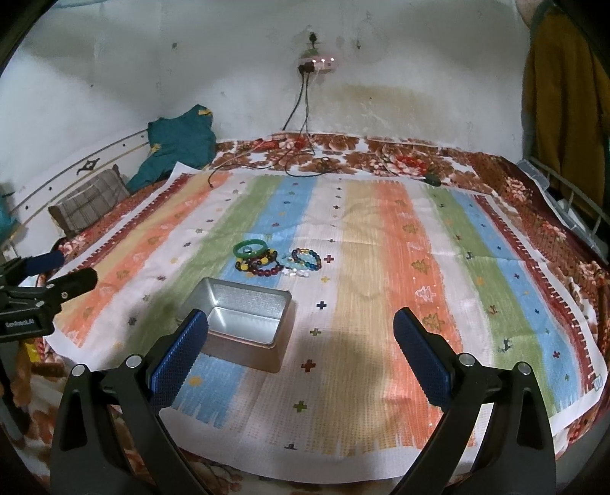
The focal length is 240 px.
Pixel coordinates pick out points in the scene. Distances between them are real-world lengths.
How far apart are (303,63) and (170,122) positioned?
2.649 ft

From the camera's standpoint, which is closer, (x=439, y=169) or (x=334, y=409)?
(x=334, y=409)

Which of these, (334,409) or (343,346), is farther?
(343,346)

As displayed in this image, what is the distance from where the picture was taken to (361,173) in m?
0.850

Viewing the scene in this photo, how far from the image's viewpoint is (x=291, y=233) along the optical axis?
0.539m

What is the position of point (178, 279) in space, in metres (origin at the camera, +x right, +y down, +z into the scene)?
(-0.253, 0.061, 0.421)

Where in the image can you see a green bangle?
(250,248)

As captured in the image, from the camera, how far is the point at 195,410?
213mm

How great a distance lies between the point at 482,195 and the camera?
2.405 feet

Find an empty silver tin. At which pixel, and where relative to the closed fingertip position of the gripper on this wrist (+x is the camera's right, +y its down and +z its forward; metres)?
(244, 324), offset (-0.094, 0.081, 0.214)

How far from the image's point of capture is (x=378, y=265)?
17.48 inches

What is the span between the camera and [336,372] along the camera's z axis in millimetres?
273

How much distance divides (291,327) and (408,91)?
3.688ft

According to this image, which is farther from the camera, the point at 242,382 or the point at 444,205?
the point at 444,205

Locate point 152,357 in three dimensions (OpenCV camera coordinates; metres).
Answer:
(-0.056, 0.040, 0.066)

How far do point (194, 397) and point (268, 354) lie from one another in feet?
0.394

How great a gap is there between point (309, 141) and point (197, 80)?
775 mm

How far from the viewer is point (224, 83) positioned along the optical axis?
97.9cm

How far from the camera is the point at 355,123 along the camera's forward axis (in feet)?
3.303
